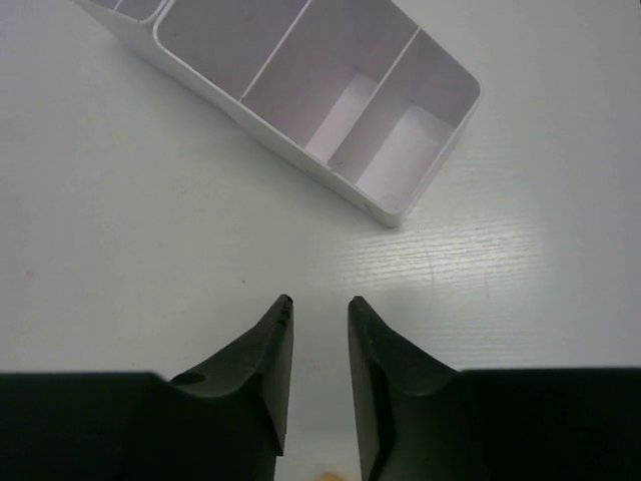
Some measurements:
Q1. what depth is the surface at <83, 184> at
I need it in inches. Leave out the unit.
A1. 13.4

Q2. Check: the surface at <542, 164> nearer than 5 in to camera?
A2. No.

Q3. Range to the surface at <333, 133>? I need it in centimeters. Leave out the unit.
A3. 30.6

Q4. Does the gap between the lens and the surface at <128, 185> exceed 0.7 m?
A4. No.

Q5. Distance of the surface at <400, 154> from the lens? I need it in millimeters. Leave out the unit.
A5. 295

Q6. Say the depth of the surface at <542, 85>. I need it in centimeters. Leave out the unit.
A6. 28.5

